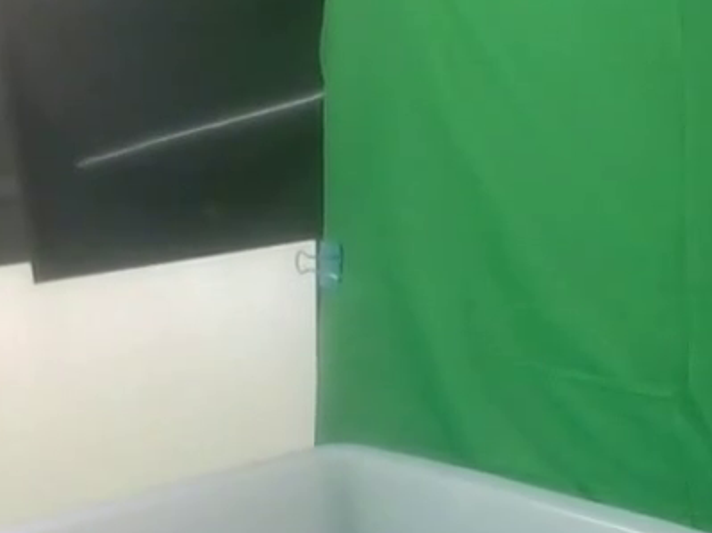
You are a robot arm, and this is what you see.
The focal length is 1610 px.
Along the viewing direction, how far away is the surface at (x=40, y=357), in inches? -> 65.7 inches
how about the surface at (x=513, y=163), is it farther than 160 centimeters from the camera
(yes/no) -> no
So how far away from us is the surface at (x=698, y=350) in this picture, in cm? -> 88.4 centimeters
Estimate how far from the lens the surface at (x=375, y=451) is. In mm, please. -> 1060 millimeters
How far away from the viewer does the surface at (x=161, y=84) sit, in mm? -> 1254 millimeters
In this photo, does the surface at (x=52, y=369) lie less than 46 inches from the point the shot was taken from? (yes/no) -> no
